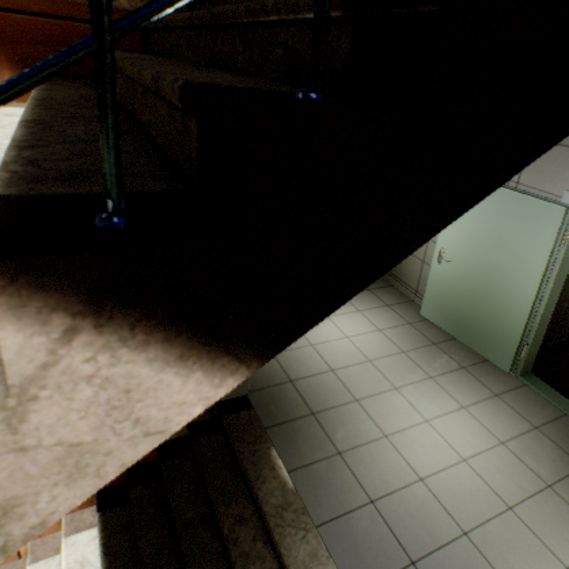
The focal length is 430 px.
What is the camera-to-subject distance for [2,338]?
1.69 feet

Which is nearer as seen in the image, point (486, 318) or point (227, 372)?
point (227, 372)

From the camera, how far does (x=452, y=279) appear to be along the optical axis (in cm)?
537

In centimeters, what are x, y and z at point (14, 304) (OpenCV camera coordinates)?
(-29, 2, 50)

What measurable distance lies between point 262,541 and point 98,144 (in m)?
3.19

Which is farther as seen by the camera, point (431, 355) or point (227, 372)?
point (431, 355)

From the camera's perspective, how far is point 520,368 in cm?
485

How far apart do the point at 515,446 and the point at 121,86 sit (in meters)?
4.29

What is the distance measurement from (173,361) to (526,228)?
4.70 metres

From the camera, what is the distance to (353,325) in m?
5.67

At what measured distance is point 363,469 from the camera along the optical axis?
146 inches

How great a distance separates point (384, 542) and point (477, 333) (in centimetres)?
289

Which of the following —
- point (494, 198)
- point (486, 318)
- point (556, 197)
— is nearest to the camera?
point (556, 197)

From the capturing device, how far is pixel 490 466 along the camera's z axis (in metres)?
3.78

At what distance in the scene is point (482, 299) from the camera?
503 cm

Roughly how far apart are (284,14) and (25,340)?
31.6 inches

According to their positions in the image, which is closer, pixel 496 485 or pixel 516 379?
pixel 496 485

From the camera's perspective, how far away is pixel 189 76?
806mm

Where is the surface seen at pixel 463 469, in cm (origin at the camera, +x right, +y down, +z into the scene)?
(157, 159, 374)

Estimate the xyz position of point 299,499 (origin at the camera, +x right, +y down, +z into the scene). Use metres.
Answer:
(0.14, 1.63, 3.44)

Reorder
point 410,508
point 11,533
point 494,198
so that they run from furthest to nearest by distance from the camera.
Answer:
point 494,198 > point 410,508 > point 11,533

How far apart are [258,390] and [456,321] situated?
107 inches

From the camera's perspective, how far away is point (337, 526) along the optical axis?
3259mm
